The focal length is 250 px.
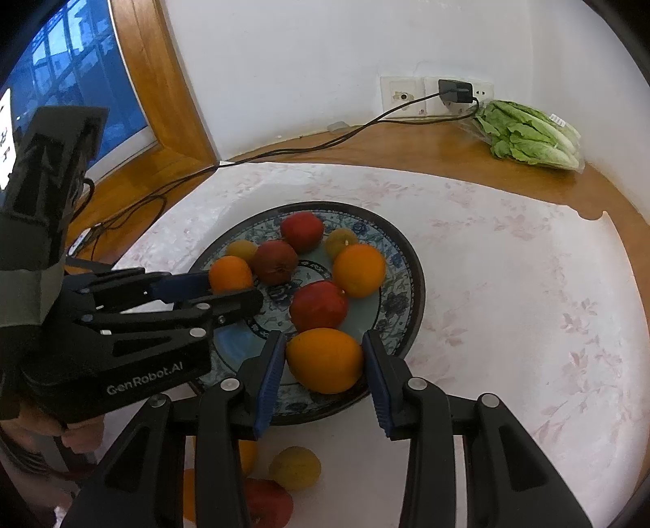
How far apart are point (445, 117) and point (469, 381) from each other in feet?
1.65

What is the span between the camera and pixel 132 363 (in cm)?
6.1

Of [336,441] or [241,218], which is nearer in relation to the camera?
[336,441]

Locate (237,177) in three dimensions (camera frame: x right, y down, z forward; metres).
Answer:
(-0.131, -0.142, 0.340)

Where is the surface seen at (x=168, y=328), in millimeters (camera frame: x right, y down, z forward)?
(-69, 25, 93)

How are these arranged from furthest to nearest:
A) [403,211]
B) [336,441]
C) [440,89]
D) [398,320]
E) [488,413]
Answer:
[440,89] > [403,211] > [398,320] > [336,441] > [488,413]

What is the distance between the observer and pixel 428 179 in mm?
249

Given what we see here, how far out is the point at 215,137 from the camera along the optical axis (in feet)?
1.28

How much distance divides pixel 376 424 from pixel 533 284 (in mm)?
148

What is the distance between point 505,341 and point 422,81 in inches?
18.54

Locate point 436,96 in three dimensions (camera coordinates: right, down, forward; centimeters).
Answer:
(21.8, -34.5, 36.7)

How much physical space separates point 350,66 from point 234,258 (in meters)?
0.41

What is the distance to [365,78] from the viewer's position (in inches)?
13.69

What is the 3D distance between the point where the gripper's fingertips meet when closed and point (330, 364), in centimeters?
2.7

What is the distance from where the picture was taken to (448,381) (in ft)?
0.39

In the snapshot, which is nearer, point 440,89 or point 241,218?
point 241,218

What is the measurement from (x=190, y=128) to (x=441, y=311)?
47.7cm

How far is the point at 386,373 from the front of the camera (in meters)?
0.08

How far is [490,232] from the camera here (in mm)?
179

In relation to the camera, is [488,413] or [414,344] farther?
[414,344]

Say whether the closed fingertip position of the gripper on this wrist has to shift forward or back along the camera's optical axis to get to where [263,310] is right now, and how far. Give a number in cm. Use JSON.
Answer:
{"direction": "forward", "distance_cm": 3.7}

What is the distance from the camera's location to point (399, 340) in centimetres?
12.4

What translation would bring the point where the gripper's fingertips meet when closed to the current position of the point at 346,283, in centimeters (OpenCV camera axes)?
(1.1, -3.0, 1.2)

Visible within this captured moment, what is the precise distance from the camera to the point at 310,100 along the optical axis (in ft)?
1.23

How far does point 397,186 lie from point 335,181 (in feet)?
0.24

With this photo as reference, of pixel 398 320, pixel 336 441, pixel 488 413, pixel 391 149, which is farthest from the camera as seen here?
pixel 391 149

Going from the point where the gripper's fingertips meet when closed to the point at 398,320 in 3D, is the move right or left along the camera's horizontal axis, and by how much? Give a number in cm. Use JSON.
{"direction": "right", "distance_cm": 4.0}
